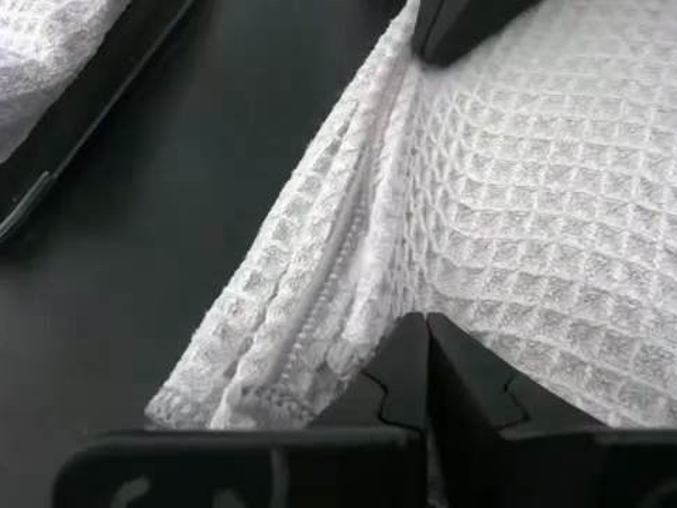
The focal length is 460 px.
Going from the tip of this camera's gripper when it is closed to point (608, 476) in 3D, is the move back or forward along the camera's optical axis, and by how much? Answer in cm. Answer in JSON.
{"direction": "back", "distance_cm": 7.4}

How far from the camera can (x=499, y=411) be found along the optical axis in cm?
6.0

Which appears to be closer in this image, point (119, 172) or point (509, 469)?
point (509, 469)

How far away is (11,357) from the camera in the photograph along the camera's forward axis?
0.423ft

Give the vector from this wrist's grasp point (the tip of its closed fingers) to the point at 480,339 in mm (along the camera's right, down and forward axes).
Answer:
(13, 1, 1)

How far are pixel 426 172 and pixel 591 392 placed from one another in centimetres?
7.1

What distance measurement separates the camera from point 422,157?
0.132 metres

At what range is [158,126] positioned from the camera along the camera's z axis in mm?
150

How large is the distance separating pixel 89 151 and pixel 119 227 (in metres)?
0.031

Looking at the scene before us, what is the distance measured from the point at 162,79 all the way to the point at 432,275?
0.363 feet

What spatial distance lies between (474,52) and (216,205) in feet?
0.303

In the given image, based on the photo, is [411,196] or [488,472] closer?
[488,472]

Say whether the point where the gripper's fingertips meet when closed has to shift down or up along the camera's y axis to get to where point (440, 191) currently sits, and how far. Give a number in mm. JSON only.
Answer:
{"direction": "up", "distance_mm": 38}

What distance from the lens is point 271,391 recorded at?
0.356ft

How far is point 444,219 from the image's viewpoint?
0.406 ft

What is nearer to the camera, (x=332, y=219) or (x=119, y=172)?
(x=332, y=219)

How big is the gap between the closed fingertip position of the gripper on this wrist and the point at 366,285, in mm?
21

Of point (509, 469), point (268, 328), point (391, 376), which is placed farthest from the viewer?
point (268, 328)

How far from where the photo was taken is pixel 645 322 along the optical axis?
100mm

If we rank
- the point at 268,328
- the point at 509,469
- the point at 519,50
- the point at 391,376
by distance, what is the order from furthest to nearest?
the point at 519,50, the point at 268,328, the point at 391,376, the point at 509,469

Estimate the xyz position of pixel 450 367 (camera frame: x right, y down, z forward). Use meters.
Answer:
(0.019, 0.020, 0.077)

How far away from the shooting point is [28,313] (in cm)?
13.3

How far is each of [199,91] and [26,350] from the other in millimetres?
90

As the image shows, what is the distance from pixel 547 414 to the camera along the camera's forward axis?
5.8 centimetres

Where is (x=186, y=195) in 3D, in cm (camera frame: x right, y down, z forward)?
(-4.4, -1.7, 13.9)

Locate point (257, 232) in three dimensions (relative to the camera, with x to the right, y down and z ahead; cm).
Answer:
(-2.2, -0.6, 13.1)

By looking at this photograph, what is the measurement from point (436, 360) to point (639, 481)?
51mm
